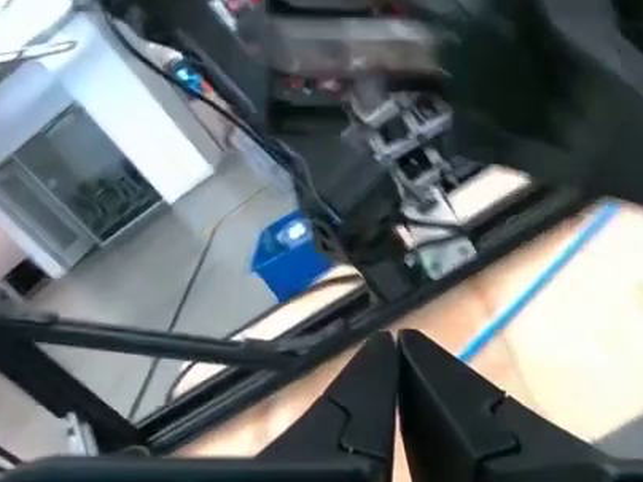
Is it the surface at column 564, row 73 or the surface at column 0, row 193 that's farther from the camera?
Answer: the surface at column 0, row 193
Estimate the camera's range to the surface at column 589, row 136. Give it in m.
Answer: 0.115 m
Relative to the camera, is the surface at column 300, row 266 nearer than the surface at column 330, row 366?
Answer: no
